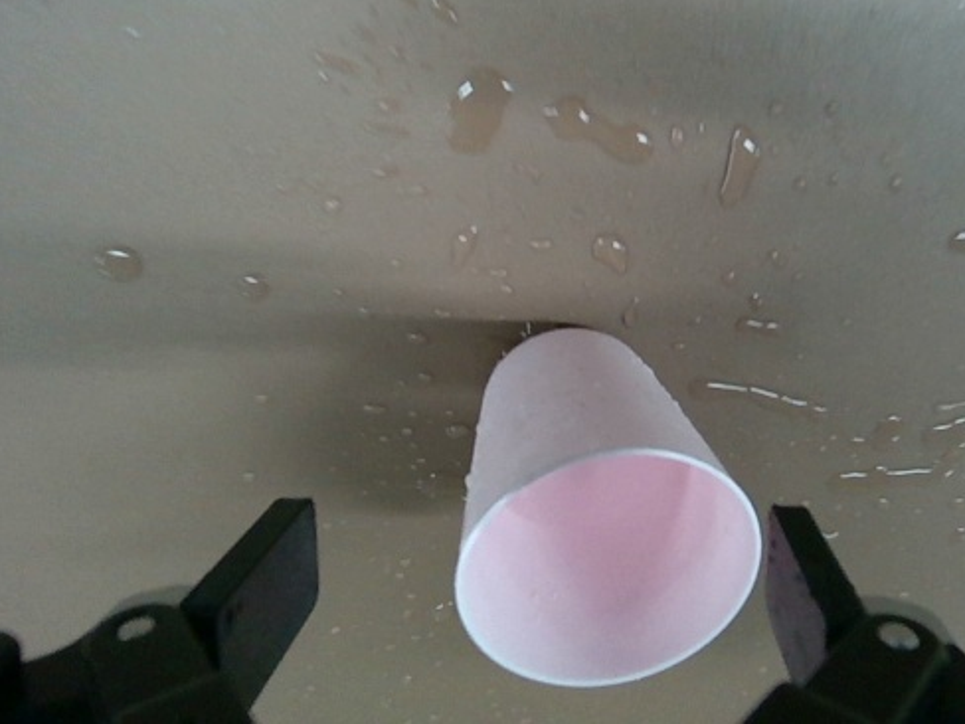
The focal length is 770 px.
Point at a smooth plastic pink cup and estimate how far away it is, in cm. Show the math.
Location: (574, 586)
Opposite edges: (482, 398), (679, 661)
Size in the image = √((679 - 482)² + (661 - 398)²) = 329 px
Actual size ≈ 9.2 cm
Distance from the camera = focal length × actual size / size in the image = 770 × 9.2 / 329 = 21.5 cm
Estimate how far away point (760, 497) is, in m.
0.30
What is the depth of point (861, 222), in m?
0.26
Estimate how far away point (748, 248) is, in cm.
25.6
